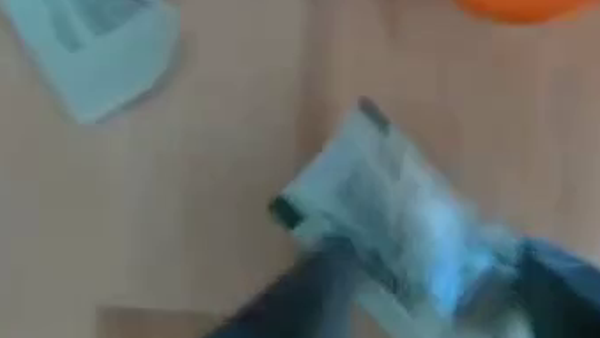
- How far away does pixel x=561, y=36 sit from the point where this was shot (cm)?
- 8.8 cm
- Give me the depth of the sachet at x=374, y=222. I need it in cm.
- 9.1 cm
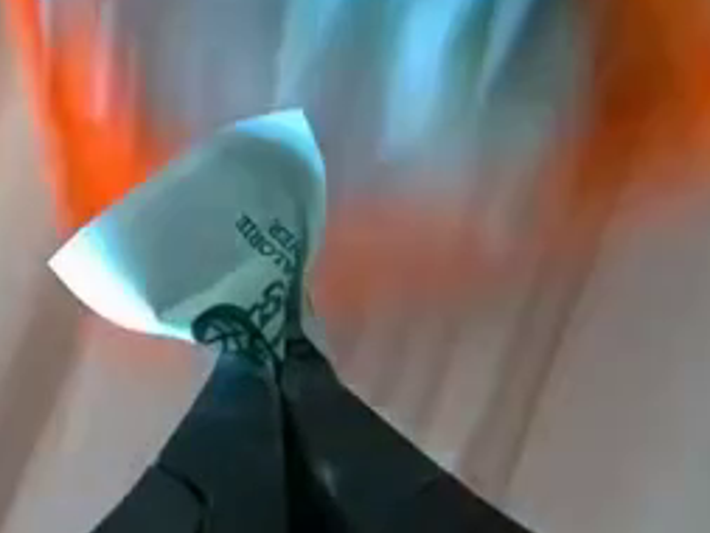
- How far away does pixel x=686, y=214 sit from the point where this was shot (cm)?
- 20.0 cm
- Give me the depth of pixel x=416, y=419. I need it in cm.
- 20.1 cm
